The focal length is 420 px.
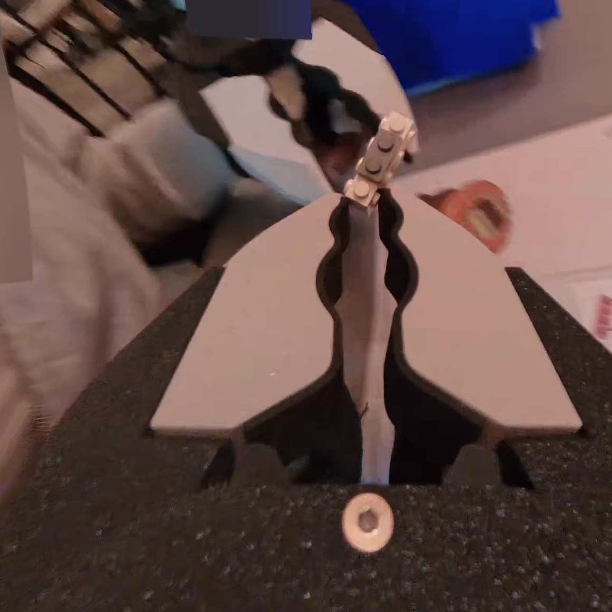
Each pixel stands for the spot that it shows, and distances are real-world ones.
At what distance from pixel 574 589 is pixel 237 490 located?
0.128 ft

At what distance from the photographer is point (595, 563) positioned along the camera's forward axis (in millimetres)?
48

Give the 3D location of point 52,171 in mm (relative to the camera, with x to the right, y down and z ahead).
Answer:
(-181, -103, 329)

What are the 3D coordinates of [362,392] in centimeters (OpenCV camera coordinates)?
(3.2, 4.1, 22.8)

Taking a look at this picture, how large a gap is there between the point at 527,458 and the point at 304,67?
18.2cm

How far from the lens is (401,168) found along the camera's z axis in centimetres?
28.4

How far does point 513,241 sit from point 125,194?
1.011 feet

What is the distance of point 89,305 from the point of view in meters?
0.31

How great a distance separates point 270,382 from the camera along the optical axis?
0.07 m

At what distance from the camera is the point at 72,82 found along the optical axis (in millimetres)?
2735

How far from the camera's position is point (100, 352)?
30.9 centimetres

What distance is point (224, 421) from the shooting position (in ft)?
0.23

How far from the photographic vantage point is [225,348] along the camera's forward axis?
0.265 ft

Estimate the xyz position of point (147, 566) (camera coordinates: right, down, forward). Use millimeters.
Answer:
(-16, 27, 55)

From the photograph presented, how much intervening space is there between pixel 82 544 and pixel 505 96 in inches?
12.25

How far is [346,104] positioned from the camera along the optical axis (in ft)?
0.56
